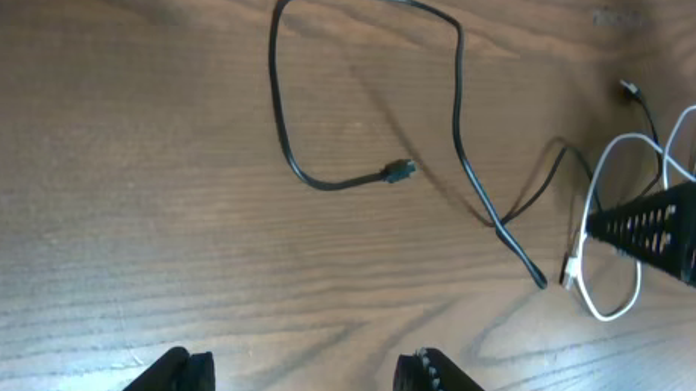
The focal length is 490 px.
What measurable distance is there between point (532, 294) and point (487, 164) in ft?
0.386

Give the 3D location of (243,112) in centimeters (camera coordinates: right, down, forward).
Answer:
(-6.0, -4.7, 27.5)

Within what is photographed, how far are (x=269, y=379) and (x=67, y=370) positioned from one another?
4.31 inches

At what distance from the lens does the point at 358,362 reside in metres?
0.319

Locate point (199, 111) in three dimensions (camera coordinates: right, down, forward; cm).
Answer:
(-8.1, -4.5, 26.1)

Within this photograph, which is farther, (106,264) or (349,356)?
(349,356)

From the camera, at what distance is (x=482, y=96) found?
0.382m

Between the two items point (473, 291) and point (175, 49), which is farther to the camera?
point (473, 291)

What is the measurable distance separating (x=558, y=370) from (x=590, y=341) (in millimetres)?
49

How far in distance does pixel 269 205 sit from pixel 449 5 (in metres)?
0.202

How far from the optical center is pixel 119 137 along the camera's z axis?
0.782 ft

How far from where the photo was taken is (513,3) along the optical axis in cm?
40.0

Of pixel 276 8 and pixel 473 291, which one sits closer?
pixel 276 8

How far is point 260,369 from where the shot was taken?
28.1 centimetres

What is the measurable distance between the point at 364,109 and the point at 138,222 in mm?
157

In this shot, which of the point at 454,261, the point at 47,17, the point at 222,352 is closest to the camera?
the point at 47,17

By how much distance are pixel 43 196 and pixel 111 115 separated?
0.165ft

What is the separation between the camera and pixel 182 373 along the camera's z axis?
3.36 inches

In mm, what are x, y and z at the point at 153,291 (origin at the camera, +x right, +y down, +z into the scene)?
(-101, 50, 247)

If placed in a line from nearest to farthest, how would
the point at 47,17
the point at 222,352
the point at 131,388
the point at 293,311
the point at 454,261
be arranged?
the point at 131,388, the point at 47,17, the point at 222,352, the point at 293,311, the point at 454,261

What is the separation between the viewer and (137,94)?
0.799ft

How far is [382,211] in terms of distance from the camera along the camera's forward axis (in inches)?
12.96

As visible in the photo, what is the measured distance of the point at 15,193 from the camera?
0.213m
